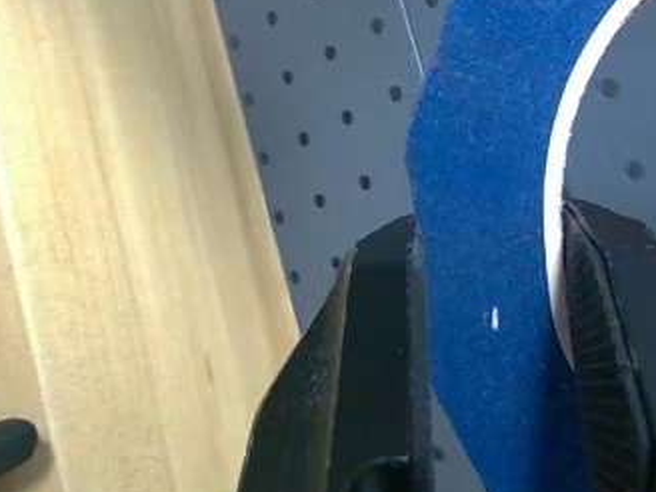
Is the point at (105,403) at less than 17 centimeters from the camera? no
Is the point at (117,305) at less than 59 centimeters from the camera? yes
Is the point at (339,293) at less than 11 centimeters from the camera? yes
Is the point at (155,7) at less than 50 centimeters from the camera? yes
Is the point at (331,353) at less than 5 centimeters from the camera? no
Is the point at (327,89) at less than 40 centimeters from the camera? yes
